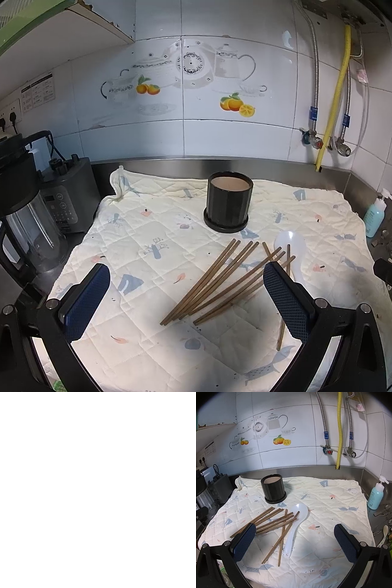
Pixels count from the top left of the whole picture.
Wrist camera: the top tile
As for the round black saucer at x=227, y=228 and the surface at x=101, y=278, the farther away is the round black saucer at x=227, y=228.
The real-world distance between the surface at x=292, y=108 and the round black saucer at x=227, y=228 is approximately 404 millimetres.
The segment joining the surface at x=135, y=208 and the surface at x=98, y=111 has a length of 312 millimetres.
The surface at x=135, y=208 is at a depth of 495 millimetres.
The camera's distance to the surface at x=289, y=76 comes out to 405 millimetres.
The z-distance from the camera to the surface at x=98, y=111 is 451 millimetres.
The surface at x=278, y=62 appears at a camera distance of 386 millimetres.
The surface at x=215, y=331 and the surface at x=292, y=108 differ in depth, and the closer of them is the surface at x=215, y=331.
